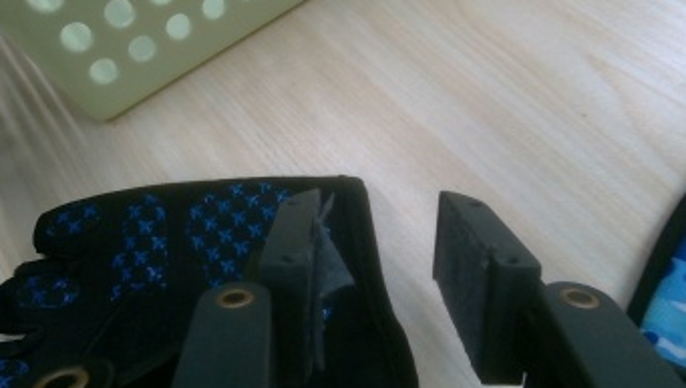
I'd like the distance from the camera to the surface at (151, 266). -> 13.2 cm
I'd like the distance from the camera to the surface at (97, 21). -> 13.7 cm
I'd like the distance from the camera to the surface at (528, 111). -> 16.1 cm
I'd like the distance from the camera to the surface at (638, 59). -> 16.9 cm
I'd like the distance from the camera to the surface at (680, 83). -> 16.3 cm
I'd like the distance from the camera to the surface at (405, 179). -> 15.1 cm
